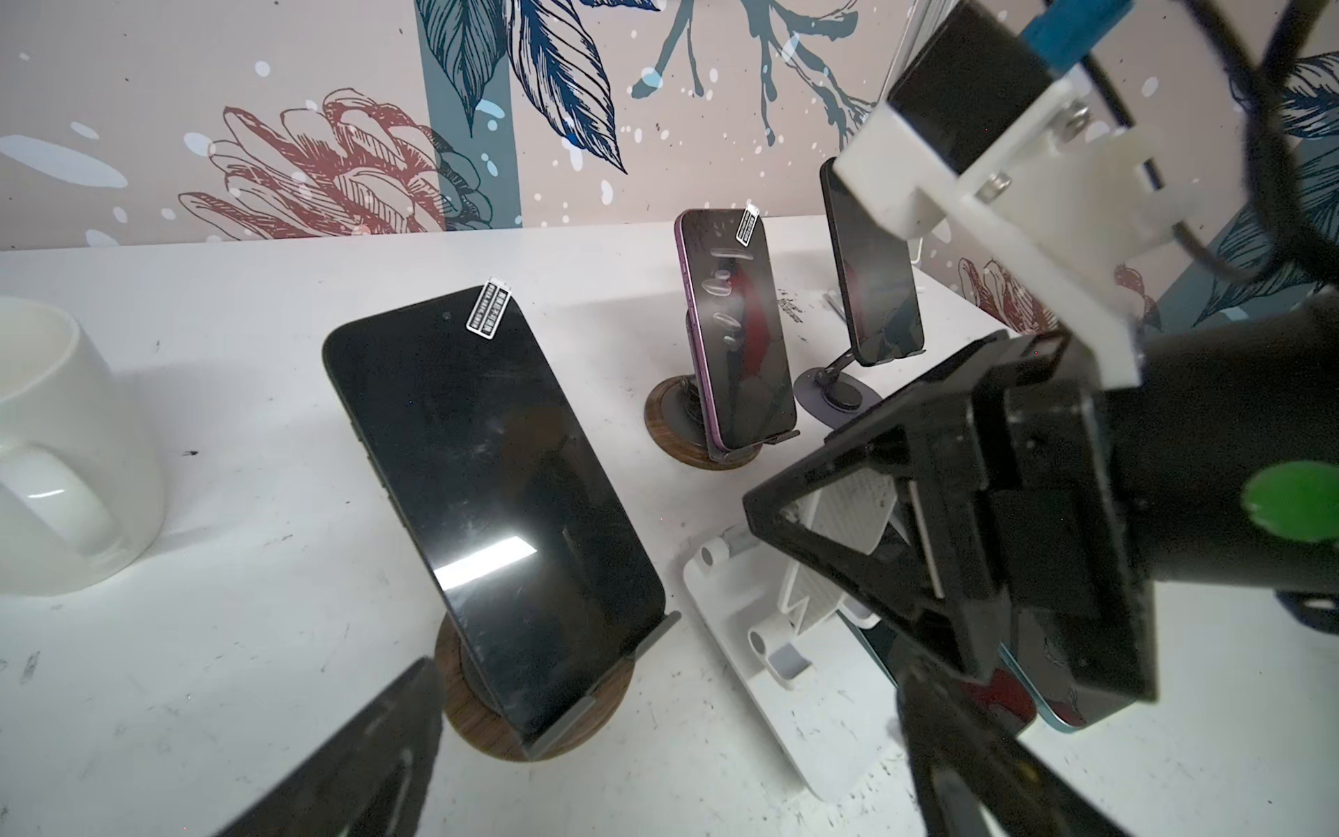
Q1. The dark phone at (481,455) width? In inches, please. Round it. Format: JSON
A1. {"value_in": 3}

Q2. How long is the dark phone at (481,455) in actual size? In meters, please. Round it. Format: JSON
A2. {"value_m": 0.15}

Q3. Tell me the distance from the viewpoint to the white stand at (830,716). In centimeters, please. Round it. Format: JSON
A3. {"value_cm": 22}

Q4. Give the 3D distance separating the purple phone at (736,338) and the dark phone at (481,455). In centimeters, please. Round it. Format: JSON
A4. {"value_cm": 19}

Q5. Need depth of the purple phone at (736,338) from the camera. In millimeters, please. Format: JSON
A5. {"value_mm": 309}

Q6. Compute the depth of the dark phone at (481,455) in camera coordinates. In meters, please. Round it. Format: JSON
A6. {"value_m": 0.17}

